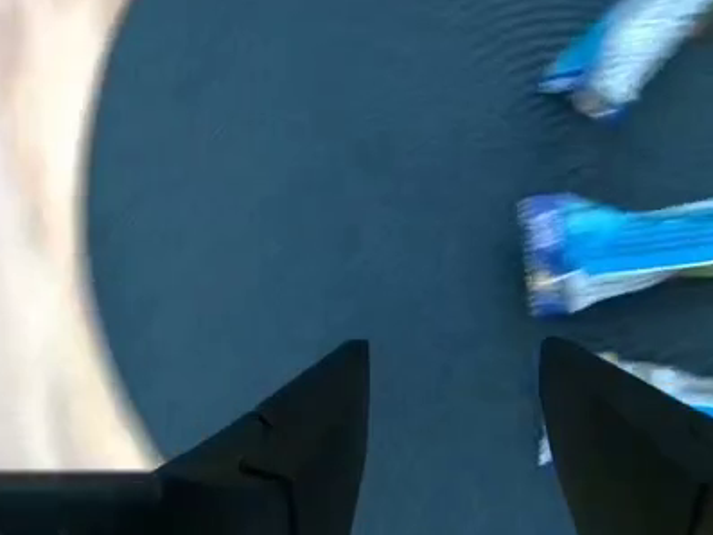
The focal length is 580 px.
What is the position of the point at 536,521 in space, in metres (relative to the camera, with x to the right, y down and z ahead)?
(0.068, 0.096, 0.214)

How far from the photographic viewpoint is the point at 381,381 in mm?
225

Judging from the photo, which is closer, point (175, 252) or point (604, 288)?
point (604, 288)

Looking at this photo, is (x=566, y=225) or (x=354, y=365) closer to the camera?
(x=354, y=365)

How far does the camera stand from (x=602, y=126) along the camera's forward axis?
0.225 metres

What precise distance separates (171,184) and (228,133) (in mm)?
31

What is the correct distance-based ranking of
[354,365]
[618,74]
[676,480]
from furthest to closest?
1. [618,74]
2. [354,365]
3. [676,480]

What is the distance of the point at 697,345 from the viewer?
21.4 centimetres

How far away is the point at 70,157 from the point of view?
24.6cm

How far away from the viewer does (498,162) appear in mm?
228

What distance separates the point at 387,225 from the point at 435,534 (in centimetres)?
11.9

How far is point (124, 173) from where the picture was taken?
0.798 feet

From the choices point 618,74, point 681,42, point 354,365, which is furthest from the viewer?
point 681,42

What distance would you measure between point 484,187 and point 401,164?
0.034 m

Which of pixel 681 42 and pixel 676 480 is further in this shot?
pixel 681 42

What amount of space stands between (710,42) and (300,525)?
248 millimetres

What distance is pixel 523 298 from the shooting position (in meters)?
0.222

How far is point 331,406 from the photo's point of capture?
7.7cm

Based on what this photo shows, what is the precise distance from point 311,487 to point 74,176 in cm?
21.8

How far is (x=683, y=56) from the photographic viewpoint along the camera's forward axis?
0.729 ft

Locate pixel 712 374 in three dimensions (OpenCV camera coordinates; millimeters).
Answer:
(137, 41, 212)

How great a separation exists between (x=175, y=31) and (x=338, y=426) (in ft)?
0.719

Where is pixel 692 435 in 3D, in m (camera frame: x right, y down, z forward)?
(0.039, 0.020, 0.065)
